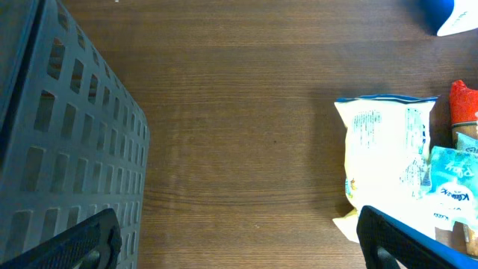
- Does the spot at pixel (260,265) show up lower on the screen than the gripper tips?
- Yes.
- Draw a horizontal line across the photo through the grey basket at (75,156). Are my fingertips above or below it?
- Below.
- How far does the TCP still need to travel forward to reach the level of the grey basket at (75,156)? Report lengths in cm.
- ~7.9 centimetres.
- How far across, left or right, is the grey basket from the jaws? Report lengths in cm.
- Left 11.8 centimetres.
